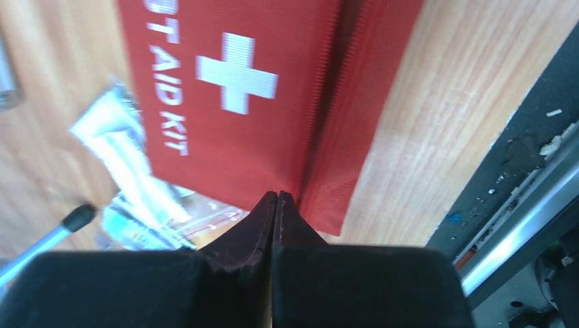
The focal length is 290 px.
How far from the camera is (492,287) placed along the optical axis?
17.9cm

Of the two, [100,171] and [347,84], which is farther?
[100,171]

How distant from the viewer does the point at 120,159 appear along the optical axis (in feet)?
0.698

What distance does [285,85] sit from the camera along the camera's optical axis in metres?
0.124

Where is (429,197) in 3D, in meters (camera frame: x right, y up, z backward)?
(0.079, -0.019, -0.160)

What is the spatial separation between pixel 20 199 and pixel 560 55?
50.2 centimetres

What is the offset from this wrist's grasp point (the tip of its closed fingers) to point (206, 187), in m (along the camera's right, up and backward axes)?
(-0.044, 0.002, -0.034)

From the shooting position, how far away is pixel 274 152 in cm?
14.7

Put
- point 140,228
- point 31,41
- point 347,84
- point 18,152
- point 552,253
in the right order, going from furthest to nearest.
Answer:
point 18,152, point 140,228, point 31,41, point 552,253, point 347,84

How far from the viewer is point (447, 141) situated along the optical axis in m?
0.139

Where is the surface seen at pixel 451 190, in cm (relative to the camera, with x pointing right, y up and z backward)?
(8.7, -1.5, -15.3)

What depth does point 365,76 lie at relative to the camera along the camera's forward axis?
0.394 ft

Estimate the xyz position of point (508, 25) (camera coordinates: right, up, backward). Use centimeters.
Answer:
(8.1, 5.0, -10.6)

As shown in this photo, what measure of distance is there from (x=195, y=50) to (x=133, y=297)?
0.386ft

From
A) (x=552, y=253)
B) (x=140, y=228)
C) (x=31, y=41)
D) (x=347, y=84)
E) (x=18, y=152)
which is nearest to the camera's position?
(x=347, y=84)

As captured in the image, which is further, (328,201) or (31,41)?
(31,41)

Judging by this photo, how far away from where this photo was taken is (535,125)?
0.462 ft

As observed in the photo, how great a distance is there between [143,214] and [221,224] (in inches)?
2.65

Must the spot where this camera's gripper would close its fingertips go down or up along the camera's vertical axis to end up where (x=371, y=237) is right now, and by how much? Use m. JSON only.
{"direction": "down", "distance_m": 0.031}

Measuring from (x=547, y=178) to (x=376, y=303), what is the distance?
16.4cm

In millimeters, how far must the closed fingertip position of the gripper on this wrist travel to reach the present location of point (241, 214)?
79

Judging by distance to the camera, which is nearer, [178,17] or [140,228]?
[178,17]

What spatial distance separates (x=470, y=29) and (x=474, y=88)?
0.024 meters

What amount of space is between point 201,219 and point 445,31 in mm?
208

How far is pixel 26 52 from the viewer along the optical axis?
0.198 meters

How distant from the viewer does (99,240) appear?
32.7 cm

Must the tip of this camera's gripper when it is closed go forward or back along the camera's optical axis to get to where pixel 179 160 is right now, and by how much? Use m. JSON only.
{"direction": "forward", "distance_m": 0.028}
